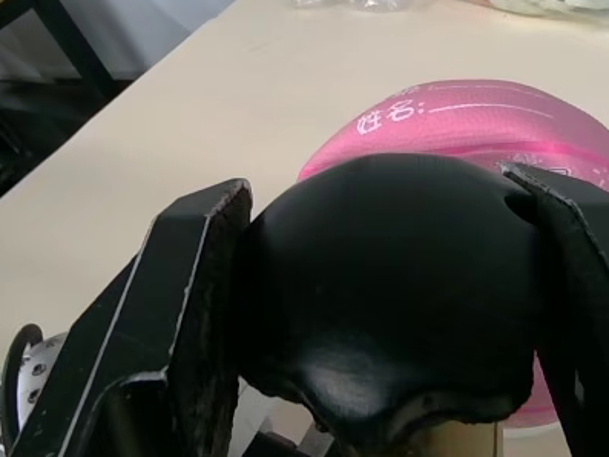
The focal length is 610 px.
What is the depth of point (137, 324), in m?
0.06
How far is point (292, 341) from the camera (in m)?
0.07
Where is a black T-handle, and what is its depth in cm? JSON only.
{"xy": [385, 282], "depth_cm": 7.0}
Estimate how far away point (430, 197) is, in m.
0.08
